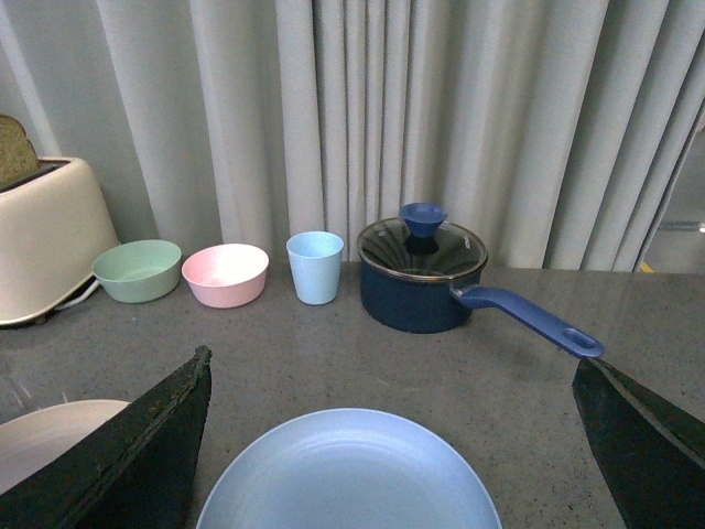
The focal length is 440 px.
Prompt: Which is further off, the spot at (x=535, y=95) or the spot at (x=563, y=327)? Use a full sentence.
Response: Out of the spot at (x=535, y=95) and the spot at (x=563, y=327), the one further from the camera is the spot at (x=535, y=95).

Prompt: Which object, the spot at (x=120, y=368) or the spot at (x=468, y=172), has more distance to the camera? Use a full sentence.
Response: Of the pair the spot at (x=120, y=368) and the spot at (x=468, y=172), the one farther out is the spot at (x=468, y=172).

Prompt: How far away from the viewer does the spot at (x=114, y=332) sit? (in centimetres) Round it. Use a full sentence.
Response: From where the picture was taken, the spot at (x=114, y=332) is about 55 cm away.

Prompt: Please compare the spot at (x=85, y=463) and the spot at (x=625, y=290) and say which is nearer to the camera. Use a full sentence.
Response: In this photo, of the spot at (x=85, y=463) and the spot at (x=625, y=290), the one closer to the camera is the spot at (x=85, y=463).

Prompt: Give an estimate of the distance between the spot at (x=120, y=368) and the spot at (x=625, y=290). (in centimetres) Round it. Use a full sentence.
Response: A string stretched from the spot at (x=120, y=368) to the spot at (x=625, y=290) would measure 69 cm.

Prompt: I'd like to know the distance between the spot at (x=468, y=172) and the spot at (x=85, y=463). (in centimetres) Round it. Use a full sentence.
Response: The real-world distance between the spot at (x=468, y=172) and the spot at (x=85, y=463) is approximately 62 cm.

